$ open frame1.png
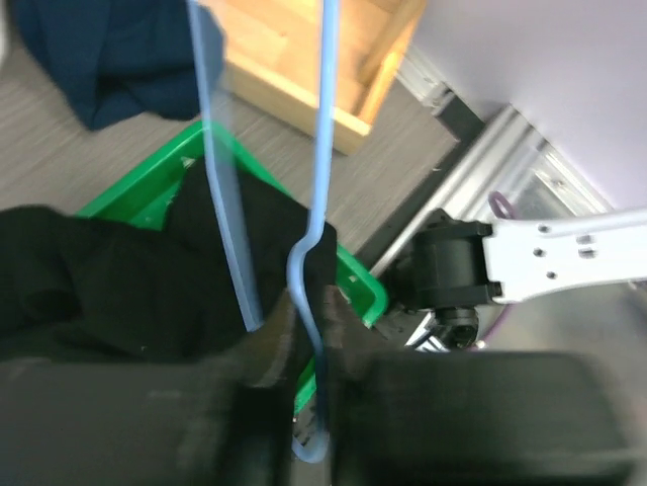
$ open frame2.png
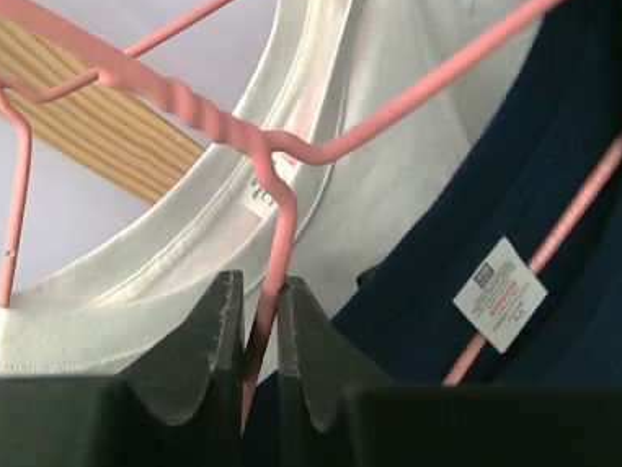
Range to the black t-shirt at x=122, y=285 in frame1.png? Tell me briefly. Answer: The camera is 269 mm from the black t-shirt at x=122, y=285 in frame1.png.
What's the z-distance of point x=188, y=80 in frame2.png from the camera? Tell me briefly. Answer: I'd estimate 447 mm.
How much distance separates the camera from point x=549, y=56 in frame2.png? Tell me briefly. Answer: About 175 mm.
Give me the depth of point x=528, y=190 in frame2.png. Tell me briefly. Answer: That's 184 mm.
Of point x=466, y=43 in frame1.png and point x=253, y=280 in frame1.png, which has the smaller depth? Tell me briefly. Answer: Point x=253, y=280 in frame1.png is closest.
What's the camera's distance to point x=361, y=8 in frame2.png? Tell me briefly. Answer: I'd say 287 mm.
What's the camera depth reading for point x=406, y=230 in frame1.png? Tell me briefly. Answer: Point x=406, y=230 in frame1.png sits about 474 mm away.
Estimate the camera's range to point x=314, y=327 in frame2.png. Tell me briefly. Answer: The depth is 108 mm.
